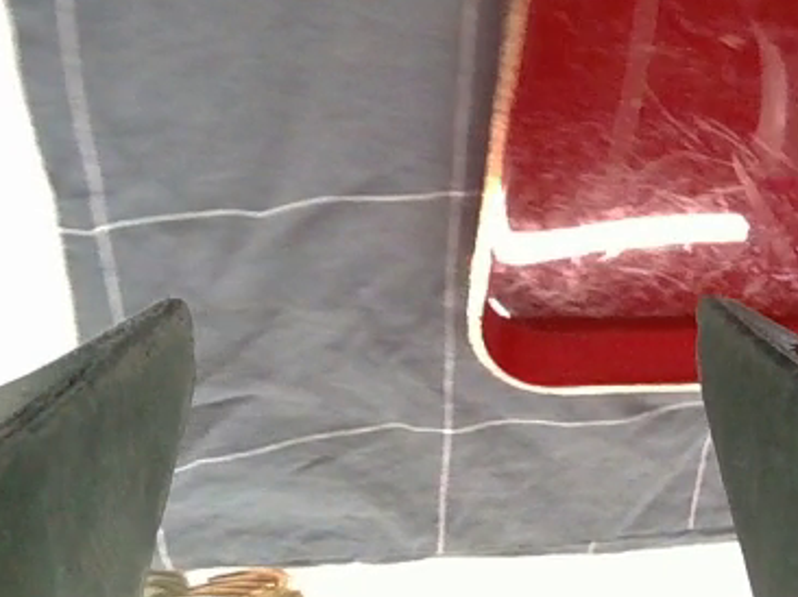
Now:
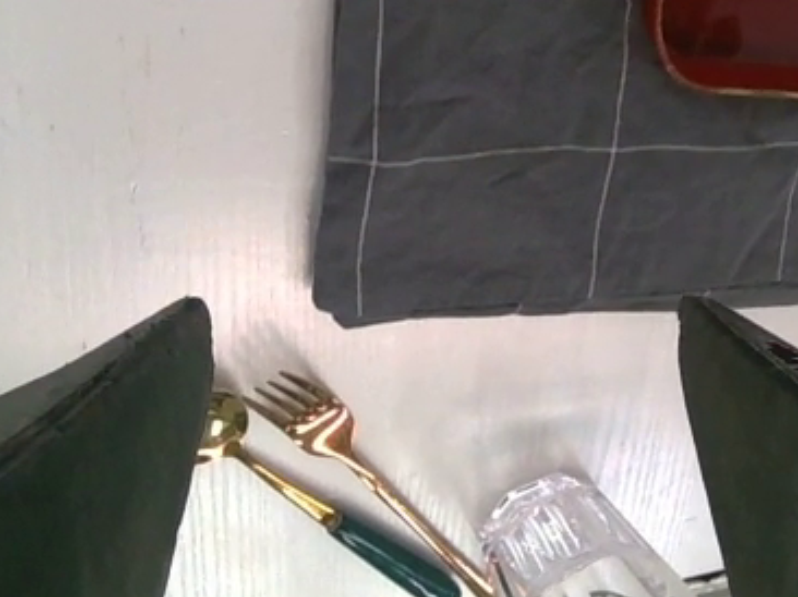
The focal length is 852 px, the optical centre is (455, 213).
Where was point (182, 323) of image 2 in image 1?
on the gripper
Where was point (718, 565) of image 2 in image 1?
out of view
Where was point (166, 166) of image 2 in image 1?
hidden
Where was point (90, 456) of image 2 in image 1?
on the gripper
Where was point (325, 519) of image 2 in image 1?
out of view
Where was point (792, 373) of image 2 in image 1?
on the gripper
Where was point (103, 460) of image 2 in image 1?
on the gripper
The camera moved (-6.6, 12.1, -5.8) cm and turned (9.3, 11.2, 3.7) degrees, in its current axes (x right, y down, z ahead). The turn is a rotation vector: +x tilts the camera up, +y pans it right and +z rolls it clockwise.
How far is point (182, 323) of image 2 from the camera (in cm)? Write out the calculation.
Same point in image 1: it moves with the camera, so can't triangulate
Depth ≈ 13.3 cm
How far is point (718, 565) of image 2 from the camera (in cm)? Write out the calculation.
Same point in image 1: out of view, so can't triangulate
Depth ≈ 46.2 cm
